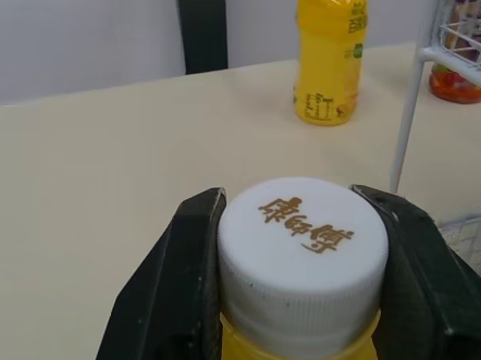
If a photographer sorted just the white cap at (305,243) and the bottle at (331,12) into near and far layers, would the bottle at (331,12) go in the foreground or the background?
the background
Does the bottle at (331,12) come after or before the image centre in a right-to-left scan?
before
If they were exactly equal in size, which would fill more of the frame: the white cap at (305,243) or the bottle at (331,12)?
the white cap
If only a small patch of counter is free, is the white cap at (305,243) the better one to put there rather than the bottle at (331,12)?
yes
